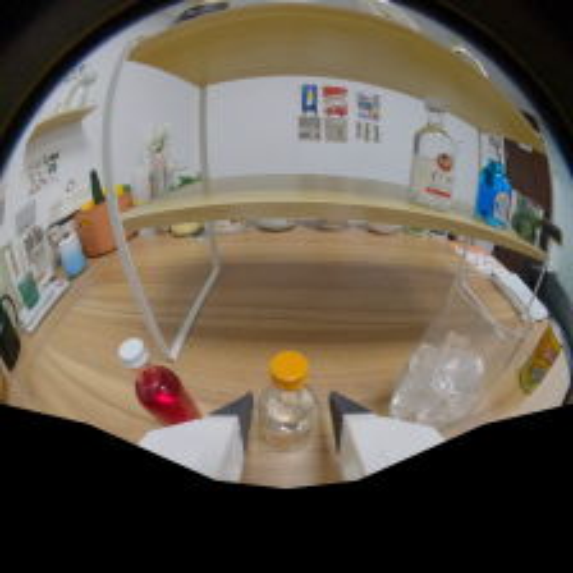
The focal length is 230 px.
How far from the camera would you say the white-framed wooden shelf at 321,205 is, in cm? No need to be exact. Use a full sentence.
The distance between the lens and the white-framed wooden shelf at 321,205 is 12 cm.

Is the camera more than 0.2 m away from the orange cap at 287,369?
no

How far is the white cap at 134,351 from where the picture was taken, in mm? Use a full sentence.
The camera is separated from the white cap at 134,351 by 102 mm.

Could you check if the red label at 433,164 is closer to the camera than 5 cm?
no

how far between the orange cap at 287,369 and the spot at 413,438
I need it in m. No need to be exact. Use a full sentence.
distance from the orange cap at 287,369 to the spot at 413,438 is roughly 0.07 m

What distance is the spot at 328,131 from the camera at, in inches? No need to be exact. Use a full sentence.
The distance between the lens and the spot at 328,131 is 59 in.

